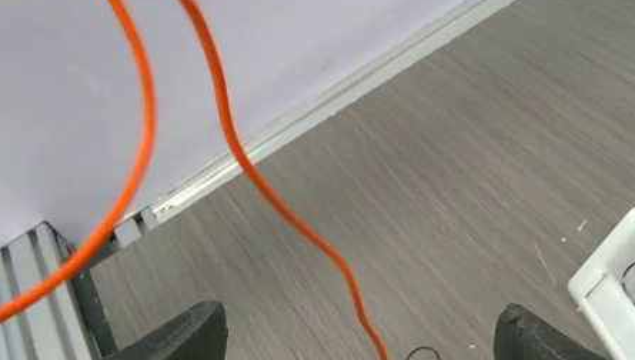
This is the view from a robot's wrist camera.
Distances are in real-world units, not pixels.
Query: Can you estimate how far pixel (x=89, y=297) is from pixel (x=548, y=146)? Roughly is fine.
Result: I'd say 41 centimeters.
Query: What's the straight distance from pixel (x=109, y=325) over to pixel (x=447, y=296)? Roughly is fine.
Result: My estimate is 28 centimeters.
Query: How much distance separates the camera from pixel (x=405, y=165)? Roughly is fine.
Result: That's 51 centimeters.
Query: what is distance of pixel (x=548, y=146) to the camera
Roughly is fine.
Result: Estimated at 48 centimeters.
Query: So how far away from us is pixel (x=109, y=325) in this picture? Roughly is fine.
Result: 51 centimeters or so.
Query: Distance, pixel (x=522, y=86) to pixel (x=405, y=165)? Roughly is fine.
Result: About 12 centimeters apart.
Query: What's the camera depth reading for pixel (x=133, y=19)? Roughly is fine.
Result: 55 centimeters, roughly.
